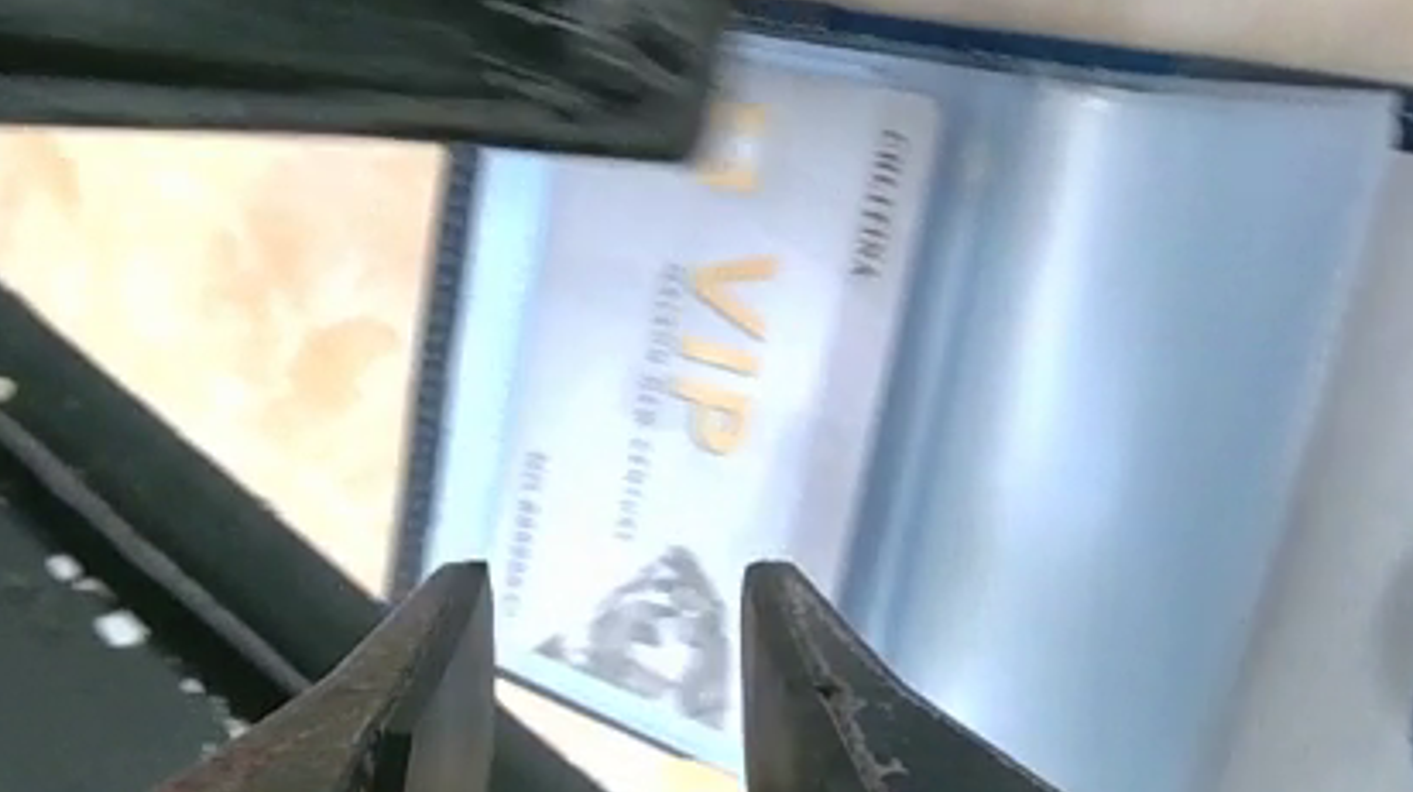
The overall length of the grey credit card at (721, 272) works out to 9 centimeters.
